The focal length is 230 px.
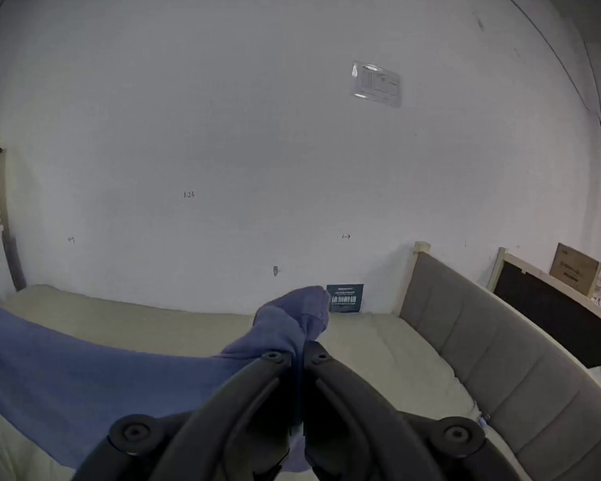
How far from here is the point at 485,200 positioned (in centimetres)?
95.8

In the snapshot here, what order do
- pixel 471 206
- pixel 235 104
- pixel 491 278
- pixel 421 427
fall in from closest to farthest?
pixel 421 427 → pixel 235 104 → pixel 471 206 → pixel 491 278

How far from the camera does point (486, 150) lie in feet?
2.876

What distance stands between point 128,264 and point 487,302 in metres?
1.298

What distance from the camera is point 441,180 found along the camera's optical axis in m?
0.880

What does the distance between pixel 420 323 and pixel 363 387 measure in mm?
889

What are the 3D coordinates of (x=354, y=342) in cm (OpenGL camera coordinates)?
(19.8, -36.9, -75.1)

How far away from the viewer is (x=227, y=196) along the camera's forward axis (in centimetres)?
76.5

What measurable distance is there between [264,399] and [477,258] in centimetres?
144.9

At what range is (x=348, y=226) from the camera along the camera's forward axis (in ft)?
2.858

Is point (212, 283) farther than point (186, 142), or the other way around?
point (212, 283)

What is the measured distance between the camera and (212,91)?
0.644 meters

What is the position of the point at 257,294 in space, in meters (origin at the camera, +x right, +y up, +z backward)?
(-0.176, -0.218, -0.888)

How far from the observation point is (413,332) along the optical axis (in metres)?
0.785

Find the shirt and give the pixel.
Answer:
(292, 318)

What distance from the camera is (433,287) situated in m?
0.746

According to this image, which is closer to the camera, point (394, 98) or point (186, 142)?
point (186, 142)

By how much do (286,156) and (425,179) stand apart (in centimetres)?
60.5

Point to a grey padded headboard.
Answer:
[497, 372]
